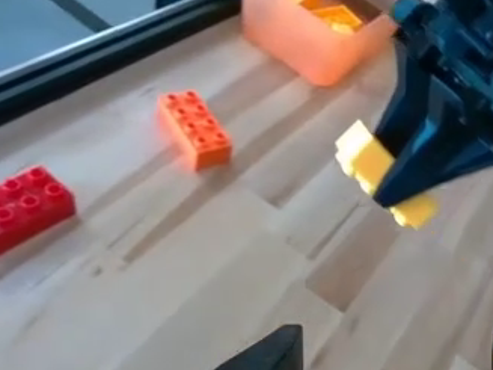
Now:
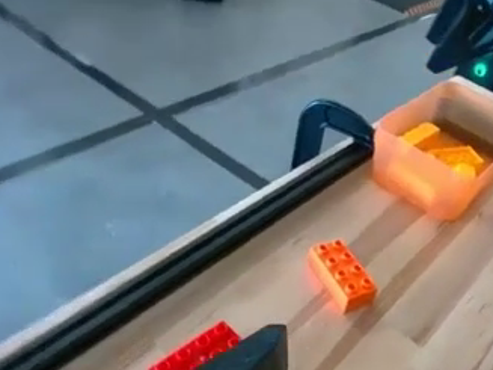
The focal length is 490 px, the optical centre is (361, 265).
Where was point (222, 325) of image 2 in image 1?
[39, 170]
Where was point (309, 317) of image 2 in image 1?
[155, 172]
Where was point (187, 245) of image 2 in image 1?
[0, 79]
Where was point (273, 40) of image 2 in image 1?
out of view
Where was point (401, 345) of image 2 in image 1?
[257, 206]
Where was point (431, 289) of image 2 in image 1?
[296, 153]
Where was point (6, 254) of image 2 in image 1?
out of view
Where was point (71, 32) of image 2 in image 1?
out of view
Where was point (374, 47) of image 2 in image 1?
out of view
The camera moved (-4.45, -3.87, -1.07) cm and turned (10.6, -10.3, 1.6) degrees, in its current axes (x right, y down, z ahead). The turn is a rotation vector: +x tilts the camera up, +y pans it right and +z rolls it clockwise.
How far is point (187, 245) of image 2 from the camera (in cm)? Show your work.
Match in image 1: (0, 79)
Lens distortion: too large to triangulate
Depth by eye ≈ 40.4 cm
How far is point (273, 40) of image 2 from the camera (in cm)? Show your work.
Match in image 1: out of view, so can't triangulate
Depth by eye ≈ 278.8 cm
